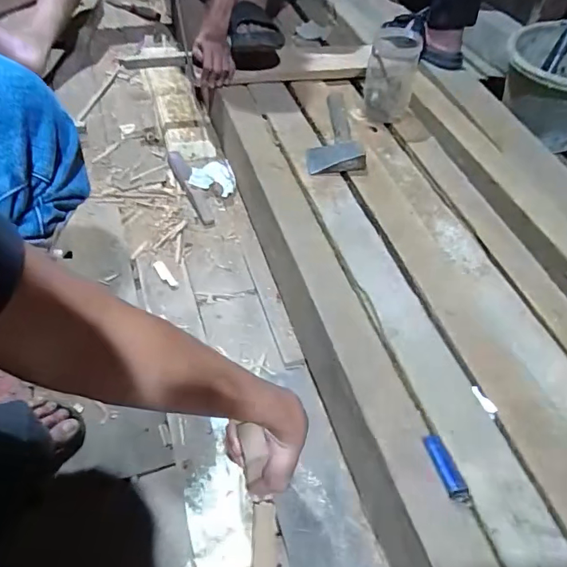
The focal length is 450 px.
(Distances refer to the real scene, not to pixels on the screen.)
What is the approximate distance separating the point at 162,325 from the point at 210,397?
84 mm

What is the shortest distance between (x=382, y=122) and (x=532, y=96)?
35.3 cm

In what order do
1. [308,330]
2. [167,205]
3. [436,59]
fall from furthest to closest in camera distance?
[436,59], [167,205], [308,330]

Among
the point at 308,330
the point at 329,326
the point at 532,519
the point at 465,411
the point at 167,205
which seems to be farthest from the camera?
the point at 167,205

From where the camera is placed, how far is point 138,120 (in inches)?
44.65

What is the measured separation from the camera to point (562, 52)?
3.691 feet

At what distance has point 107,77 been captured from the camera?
4.128 ft

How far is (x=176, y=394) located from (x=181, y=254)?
51.3 centimetres

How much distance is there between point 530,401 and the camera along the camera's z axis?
1.839 ft

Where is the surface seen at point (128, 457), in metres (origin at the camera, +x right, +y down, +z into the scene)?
(-0.218, 0.250, 0.636)

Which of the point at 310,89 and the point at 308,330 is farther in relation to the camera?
the point at 310,89

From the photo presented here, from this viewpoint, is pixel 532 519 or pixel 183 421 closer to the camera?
pixel 532 519

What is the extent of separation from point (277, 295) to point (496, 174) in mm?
498

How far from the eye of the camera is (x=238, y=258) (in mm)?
875

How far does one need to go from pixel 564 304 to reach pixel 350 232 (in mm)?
340

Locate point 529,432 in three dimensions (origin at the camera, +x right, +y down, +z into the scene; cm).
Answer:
(30.1, 18.4, 53.6)

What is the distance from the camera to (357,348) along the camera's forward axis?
0.599m

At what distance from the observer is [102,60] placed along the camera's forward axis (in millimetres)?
1374

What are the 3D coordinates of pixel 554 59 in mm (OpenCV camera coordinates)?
(664, -543, 1129)

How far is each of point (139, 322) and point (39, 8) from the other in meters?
1.528

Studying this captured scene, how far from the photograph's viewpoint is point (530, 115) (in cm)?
105.9

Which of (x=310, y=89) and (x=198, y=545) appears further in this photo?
(x=310, y=89)

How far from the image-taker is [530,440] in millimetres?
528
